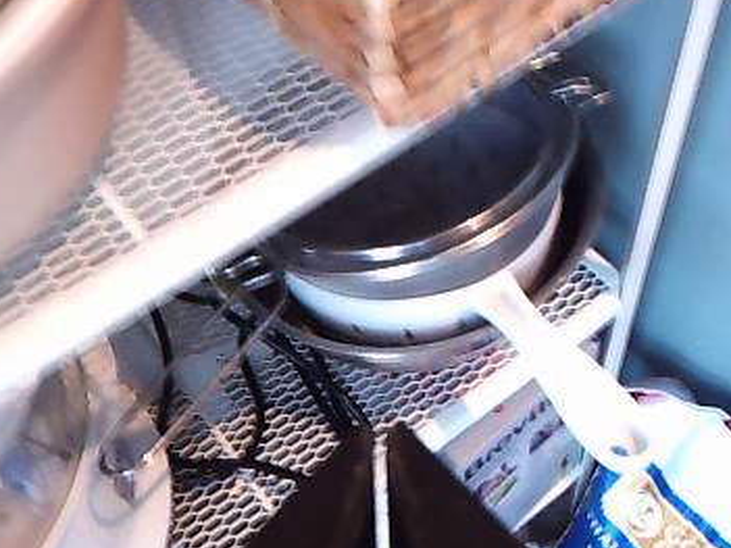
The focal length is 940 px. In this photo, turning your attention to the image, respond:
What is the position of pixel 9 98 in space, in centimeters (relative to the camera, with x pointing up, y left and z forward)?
(4.8, 9.7, 25.5)

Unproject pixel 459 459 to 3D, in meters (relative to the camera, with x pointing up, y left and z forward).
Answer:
(-0.136, -0.069, 0.695)

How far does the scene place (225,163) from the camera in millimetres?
371

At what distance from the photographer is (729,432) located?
74.1 cm

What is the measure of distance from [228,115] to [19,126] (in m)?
0.12

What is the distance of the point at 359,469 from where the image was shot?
0.12m

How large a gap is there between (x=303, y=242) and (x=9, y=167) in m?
0.26

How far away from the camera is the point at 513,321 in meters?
0.53

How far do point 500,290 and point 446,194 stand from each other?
6.6 centimetres

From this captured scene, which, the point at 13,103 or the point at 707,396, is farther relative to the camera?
the point at 707,396

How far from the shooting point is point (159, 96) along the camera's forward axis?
390mm

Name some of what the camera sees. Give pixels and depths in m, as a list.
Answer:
- shelf (211, 136): 0.378 m

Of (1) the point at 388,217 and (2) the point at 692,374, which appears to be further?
(2) the point at 692,374

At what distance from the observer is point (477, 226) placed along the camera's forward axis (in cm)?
51.6

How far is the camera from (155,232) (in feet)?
1.16

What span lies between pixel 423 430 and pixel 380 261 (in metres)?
0.17

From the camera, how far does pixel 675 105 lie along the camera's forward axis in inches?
20.50
